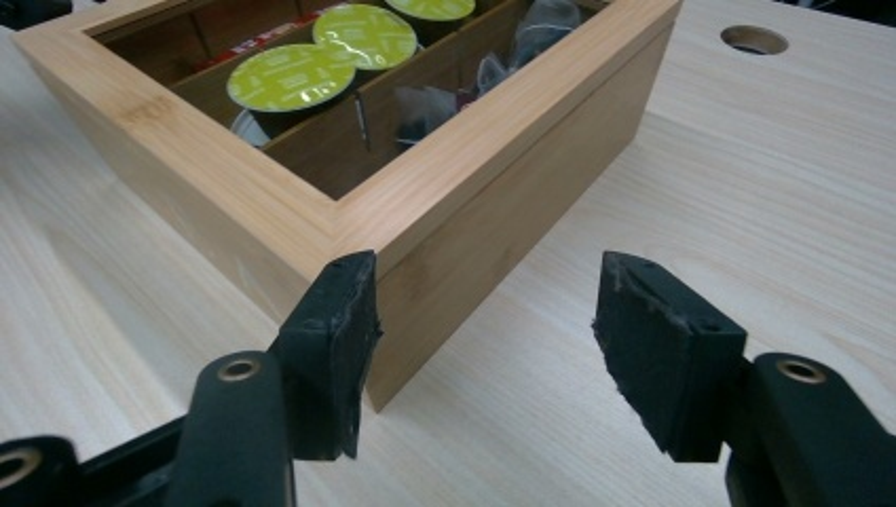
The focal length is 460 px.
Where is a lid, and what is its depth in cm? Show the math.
Pixel: (294, 77)
Edges: (231, 78), (351, 78)
Size in the image = 351 - 231 = 120 px
Real size ≈ 5.2 cm
Distance = focal length · real size / size in the image = 460 · 5.2 / 120 = 19.9 cm
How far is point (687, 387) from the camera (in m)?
0.07
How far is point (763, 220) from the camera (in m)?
0.24
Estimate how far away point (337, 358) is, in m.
0.07
